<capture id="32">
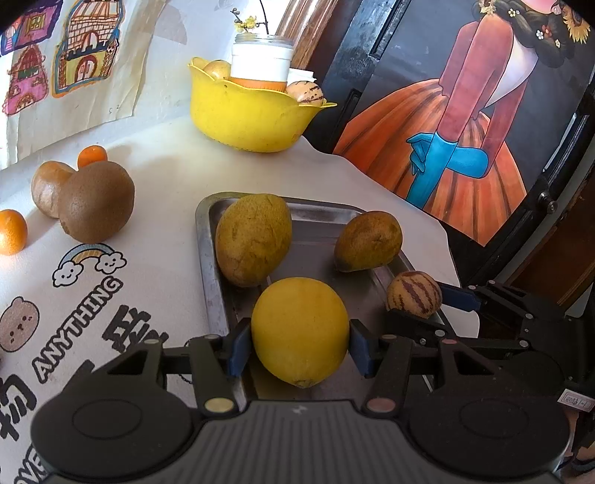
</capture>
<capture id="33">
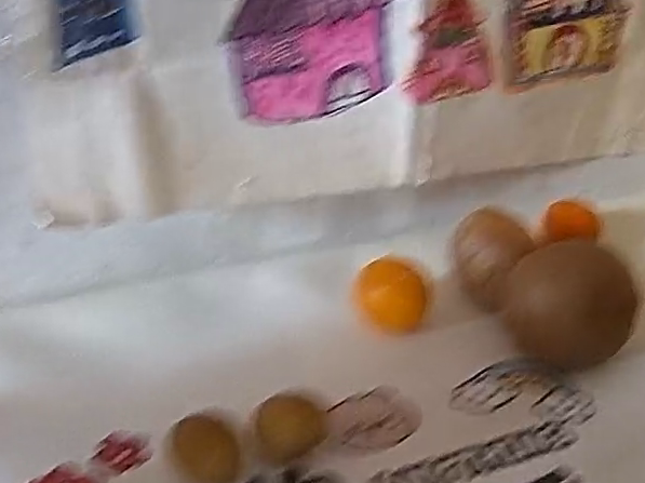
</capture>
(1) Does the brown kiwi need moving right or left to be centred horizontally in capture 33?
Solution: left
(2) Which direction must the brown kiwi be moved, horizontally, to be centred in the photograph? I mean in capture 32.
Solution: right
